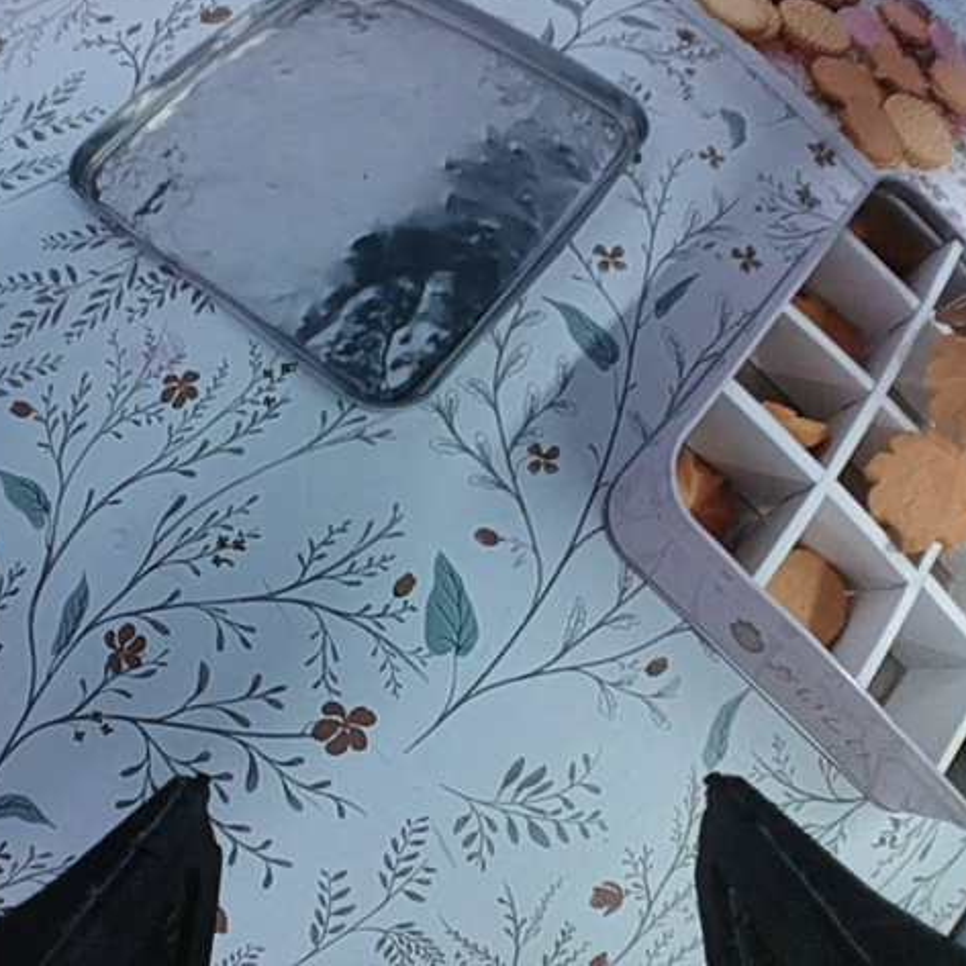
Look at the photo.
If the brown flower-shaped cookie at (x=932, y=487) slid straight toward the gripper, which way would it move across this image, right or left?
left
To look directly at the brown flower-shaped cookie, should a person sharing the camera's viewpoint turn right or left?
right
